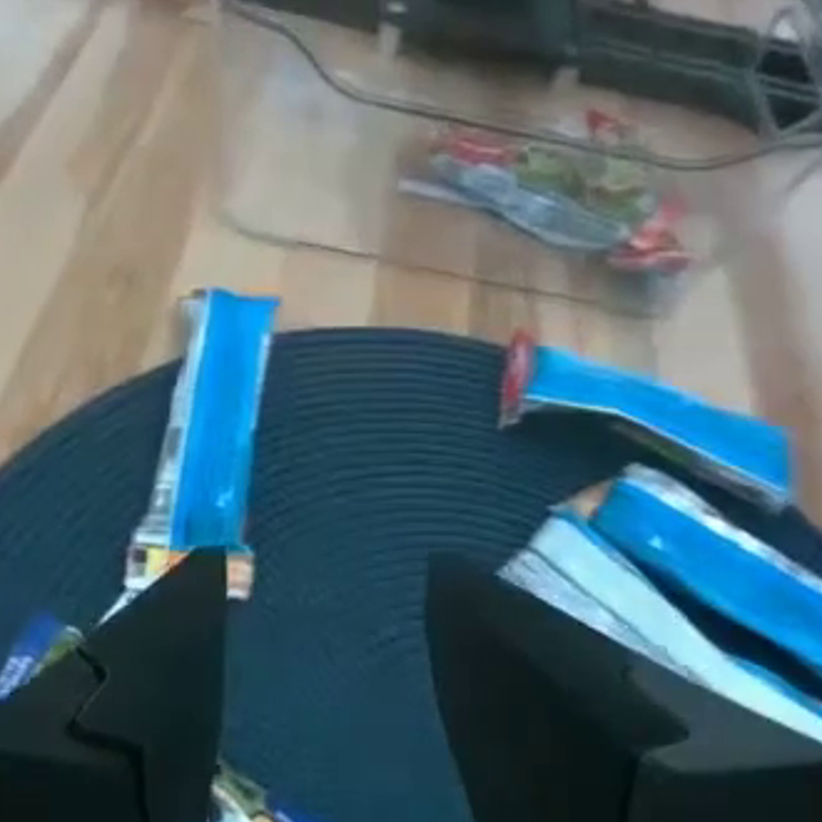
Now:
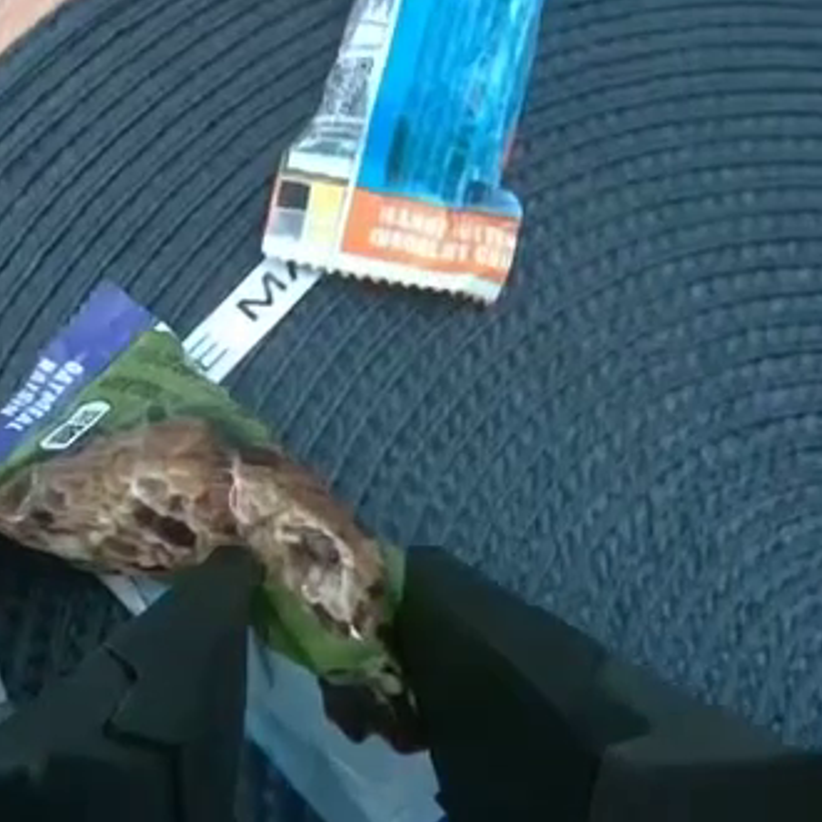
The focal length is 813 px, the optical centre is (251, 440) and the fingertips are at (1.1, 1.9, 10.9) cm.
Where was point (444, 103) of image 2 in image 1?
[209, 507]
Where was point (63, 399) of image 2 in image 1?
[22, 676]
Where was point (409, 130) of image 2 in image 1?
[192, 520]
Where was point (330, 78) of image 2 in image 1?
[151, 498]
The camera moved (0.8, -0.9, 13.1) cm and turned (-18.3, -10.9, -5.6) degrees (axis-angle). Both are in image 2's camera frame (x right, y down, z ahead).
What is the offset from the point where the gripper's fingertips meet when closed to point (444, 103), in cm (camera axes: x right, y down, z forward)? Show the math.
Match in image 1: (209, 507)
Lens distortion: small
Corrected for the turn = (209, 507) rotated by (18.3, 10.9, 5.6) degrees = (373, 246)
Shift in y = 246 − 103 = 143 px
Pixels from centre = 246 − 440 = -194 px
Depth = (focal length × move down − pixels from centre × move ahead) ÷ shift = (813 × (-0.9) − (-194) × 13.1) ÷ 143 = (-731.7 − (-2541.4)) ÷ 143 = 1809.7 ÷ 143 = 12.7 cm
Right of the camera = (x − centre x) × depth ÷ focal length = (444 − 251) × 12.7 ÷ 813 = 3.0 cm
Down from the camera = (y − centre y) × depth ÷ focal length = (103 − 440) × 12.7 ÷ 813 = -5.3 cm
Offset = (right, down, depth) − fingertips = (3.0, -5.3, 12.7) − (1.1, 1.9, 10.9) = (1.9, -7.2, 1.8) cm
Between the fingers? no
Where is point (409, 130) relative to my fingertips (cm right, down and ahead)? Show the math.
Match in image 1: (192, 520)
Lens distortion: small
Corrected for the turn = (192, 520) rotated by (18.3, 10.9, 5.6) degrees = (354, 258)
Shift in y = 258 − 130 = 128 px
Pixels from centre = 258 − 440 = -182 px
Depth = (focal length × move down − pixels from centre × move ahead) ÷ shift = (813 × (-0.9) − (-182) × 13.1) ÷ 128 = (-731.7 − (-2384.2)) ÷ 128 = 1652.5 ÷ 128 = 12.9 cm
Right of the camera = (x − centre x) × depth ÷ focal length = (409 − 251) × 12.9 ÷ 813 = 2.5 cm
Down from the camera = (y − centre y) × depth ÷ focal length = (130 − 440) × 12.9 ÷ 813 = -4.9 cm
Offset = (right, down, depth) − fingertips = (2.5, -4.9, 12.9) − (1.1, 1.9, 10.9) = (1.4, -6.8, 2.0) cm
Between the fingers? no
